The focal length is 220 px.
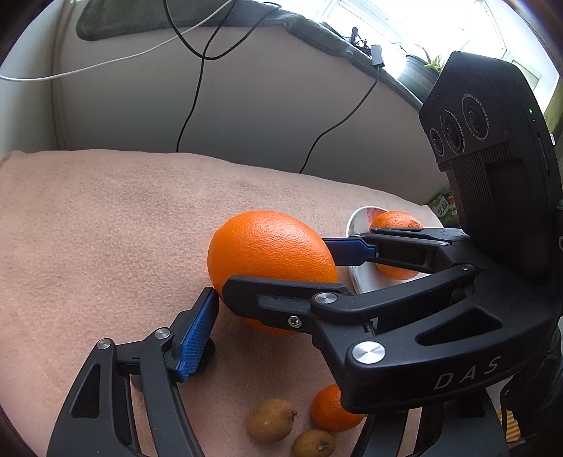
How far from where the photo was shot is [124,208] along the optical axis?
0.460 ft

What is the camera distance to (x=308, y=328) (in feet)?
0.211

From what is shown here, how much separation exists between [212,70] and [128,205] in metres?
0.227

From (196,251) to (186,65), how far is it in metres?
0.262

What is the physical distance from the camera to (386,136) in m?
0.414

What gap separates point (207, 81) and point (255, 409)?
36.2 centimetres

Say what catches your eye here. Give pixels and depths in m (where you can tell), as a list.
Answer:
- dark fruit (208, 355)
- potted plant (419, 70)
- small mandarin (331, 410): 0.095 m

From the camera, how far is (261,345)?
128 mm

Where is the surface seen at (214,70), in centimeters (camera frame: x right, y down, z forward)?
(-8.8, -23.1, 23.1)

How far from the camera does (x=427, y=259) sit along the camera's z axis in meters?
0.098

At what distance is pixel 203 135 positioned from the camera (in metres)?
0.315

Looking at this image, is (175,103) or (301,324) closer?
(301,324)

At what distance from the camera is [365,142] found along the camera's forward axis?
1.370ft

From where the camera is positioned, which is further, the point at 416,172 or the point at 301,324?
the point at 416,172

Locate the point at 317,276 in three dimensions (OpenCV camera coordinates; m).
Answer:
(0.019, 0.020, 0.098)

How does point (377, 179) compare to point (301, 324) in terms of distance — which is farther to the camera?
point (377, 179)

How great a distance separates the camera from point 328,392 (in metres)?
0.107

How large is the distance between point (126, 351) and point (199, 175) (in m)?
0.168
